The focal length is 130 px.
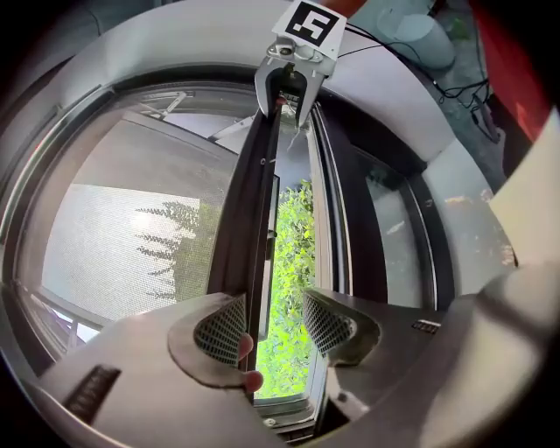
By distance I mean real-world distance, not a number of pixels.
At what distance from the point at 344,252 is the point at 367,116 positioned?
51.4 cm

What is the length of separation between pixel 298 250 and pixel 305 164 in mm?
432

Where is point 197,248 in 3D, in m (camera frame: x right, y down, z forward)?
(-0.242, 0.070, 0.357)

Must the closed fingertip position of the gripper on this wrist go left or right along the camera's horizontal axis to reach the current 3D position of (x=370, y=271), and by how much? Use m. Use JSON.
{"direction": "right", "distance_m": 0.112}

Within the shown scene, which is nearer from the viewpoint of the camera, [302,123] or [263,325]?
[302,123]

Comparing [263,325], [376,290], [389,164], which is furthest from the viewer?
[389,164]

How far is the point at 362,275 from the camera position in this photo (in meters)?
0.139

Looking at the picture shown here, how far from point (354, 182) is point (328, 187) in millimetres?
51

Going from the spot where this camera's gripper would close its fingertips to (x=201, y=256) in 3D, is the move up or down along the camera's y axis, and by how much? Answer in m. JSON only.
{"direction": "down", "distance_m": 0.042}

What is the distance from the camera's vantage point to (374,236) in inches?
6.96

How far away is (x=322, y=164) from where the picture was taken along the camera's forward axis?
8.75 inches

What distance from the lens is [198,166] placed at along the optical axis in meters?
0.424

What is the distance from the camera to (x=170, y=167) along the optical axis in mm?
357

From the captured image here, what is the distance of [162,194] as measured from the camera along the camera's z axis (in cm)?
32.6

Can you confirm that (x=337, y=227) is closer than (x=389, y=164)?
Yes

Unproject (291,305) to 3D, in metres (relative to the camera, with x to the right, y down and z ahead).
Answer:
(0.056, 0.343, 0.508)

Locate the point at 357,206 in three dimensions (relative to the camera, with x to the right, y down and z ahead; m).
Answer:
(0.118, -0.028, 0.180)

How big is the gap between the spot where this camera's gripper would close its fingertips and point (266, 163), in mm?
126

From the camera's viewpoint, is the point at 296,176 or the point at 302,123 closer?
the point at 302,123

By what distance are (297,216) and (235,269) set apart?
0.554m

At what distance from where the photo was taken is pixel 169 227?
321 mm

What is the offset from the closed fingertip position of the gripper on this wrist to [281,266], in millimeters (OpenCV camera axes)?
(5, 148, 511)

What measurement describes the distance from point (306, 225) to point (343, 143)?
37.0 cm

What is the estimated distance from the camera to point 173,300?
10.76 inches

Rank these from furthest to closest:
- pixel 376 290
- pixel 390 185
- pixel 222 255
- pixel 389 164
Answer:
pixel 390 185 → pixel 389 164 → pixel 376 290 → pixel 222 255

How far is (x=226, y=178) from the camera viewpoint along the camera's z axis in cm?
48.3

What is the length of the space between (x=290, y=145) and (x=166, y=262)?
2.093 ft
